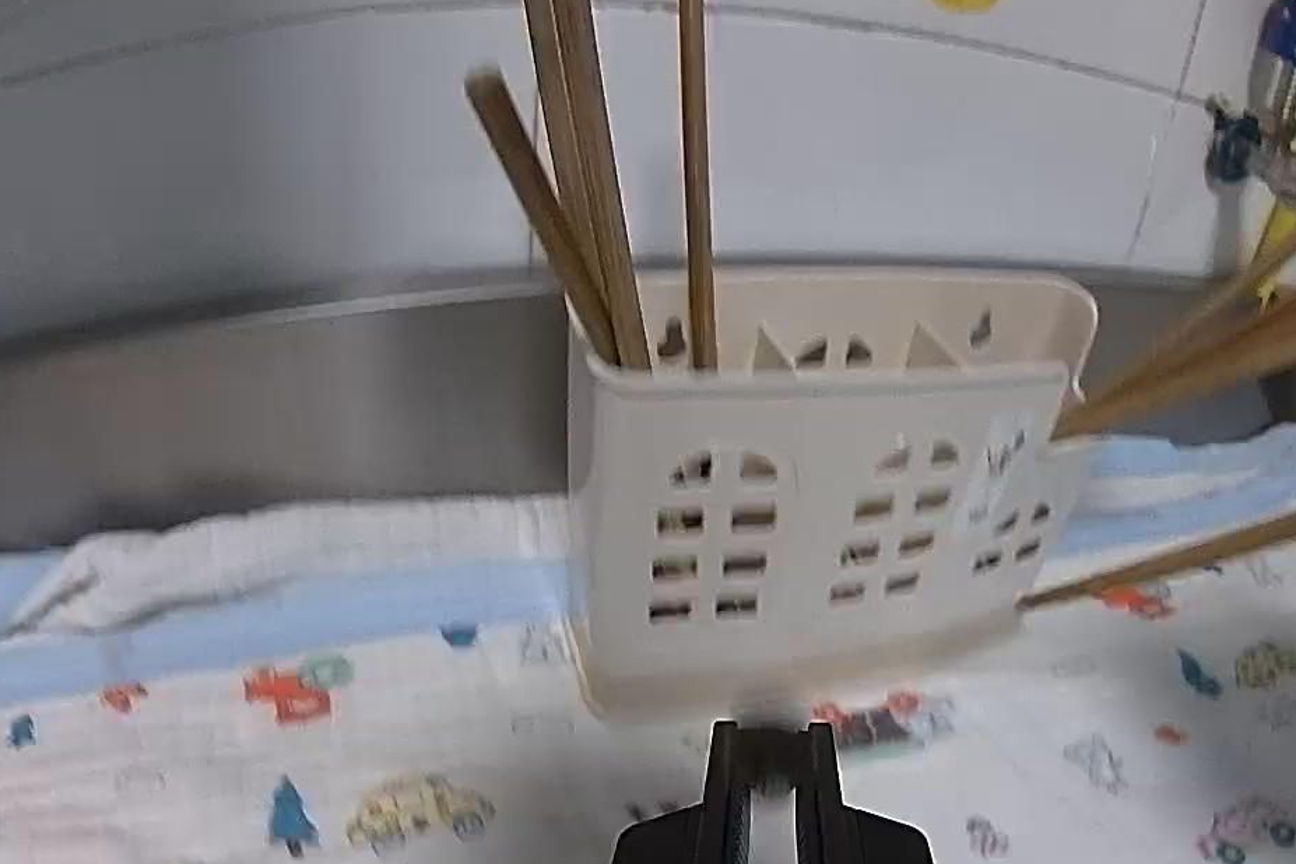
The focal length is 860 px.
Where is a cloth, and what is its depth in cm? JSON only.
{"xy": [109, 790], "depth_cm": 22.9}
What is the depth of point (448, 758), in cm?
27.7
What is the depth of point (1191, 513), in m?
0.471
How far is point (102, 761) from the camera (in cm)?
23.7
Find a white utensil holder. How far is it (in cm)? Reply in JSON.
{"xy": [847, 501], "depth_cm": 26.5}
